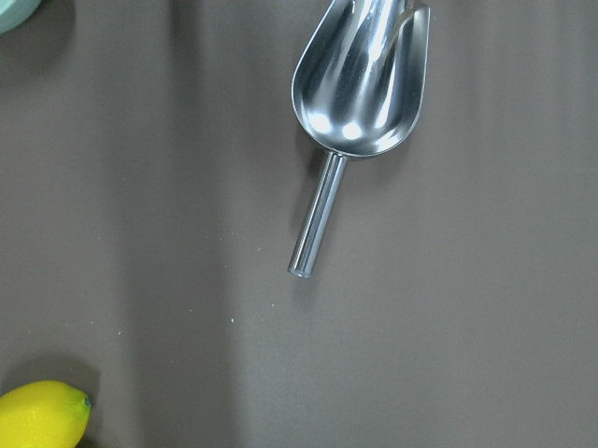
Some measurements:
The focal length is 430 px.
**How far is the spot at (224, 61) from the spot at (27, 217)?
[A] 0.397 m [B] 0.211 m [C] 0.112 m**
B

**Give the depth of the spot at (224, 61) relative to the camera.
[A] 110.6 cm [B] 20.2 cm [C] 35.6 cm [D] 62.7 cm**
C

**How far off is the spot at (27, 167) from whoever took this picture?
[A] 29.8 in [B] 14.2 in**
B

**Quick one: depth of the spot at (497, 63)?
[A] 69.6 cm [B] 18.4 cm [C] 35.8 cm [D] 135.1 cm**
C

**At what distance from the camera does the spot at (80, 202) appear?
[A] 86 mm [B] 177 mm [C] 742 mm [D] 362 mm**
D

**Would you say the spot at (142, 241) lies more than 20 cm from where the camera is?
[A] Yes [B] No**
A

